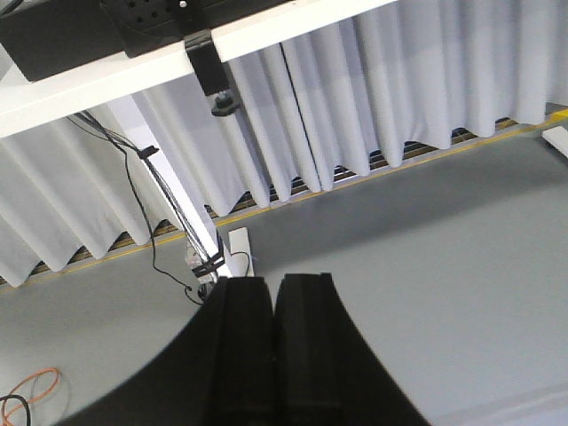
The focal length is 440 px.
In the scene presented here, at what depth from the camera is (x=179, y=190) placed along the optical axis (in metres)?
0.901

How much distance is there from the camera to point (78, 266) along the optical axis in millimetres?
1602

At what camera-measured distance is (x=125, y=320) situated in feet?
4.448

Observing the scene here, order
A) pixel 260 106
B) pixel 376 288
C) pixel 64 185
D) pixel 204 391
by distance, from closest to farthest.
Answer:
1. pixel 204 391
2. pixel 376 288
3. pixel 260 106
4. pixel 64 185

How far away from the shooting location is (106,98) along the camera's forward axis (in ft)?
1.616

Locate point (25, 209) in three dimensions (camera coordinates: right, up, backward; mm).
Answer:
(-819, -50, -1454)

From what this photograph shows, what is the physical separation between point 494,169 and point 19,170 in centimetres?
149.7

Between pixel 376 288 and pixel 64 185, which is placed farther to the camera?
pixel 64 185

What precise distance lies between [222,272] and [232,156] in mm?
508

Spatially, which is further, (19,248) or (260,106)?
(19,248)

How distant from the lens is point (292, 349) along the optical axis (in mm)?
89

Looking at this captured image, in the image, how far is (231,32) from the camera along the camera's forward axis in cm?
47.4

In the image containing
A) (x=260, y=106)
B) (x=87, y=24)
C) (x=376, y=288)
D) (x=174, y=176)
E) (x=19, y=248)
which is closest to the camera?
(x=87, y=24)

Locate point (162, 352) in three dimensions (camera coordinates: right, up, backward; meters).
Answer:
(-0.022, -0.032, -0.089)

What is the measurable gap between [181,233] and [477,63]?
111.1 centimetres

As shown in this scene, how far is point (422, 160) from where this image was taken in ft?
4.926

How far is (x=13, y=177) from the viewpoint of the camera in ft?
4.585

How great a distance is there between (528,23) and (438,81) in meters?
0.284

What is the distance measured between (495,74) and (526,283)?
2.146ft

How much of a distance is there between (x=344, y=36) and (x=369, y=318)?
2.516 ft

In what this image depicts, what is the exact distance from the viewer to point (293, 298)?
10.5 centimetres

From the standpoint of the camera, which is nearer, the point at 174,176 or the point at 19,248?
the point at 174,176

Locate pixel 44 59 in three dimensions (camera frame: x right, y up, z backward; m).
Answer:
(-0.267, 0.157, -0.513)
